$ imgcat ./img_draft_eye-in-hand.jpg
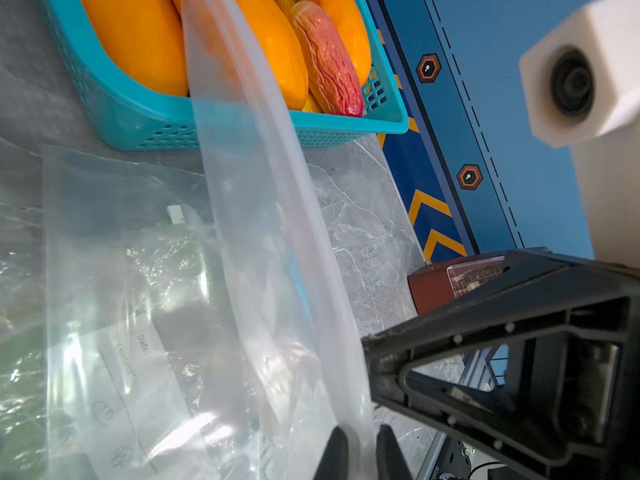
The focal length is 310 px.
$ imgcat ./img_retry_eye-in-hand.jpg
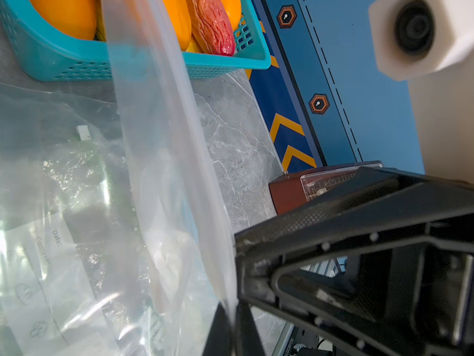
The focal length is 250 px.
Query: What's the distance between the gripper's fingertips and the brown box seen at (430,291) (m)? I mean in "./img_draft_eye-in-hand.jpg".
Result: About 0.412 meters
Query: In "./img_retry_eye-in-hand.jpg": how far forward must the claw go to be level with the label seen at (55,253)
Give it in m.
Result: About 0.096 meters
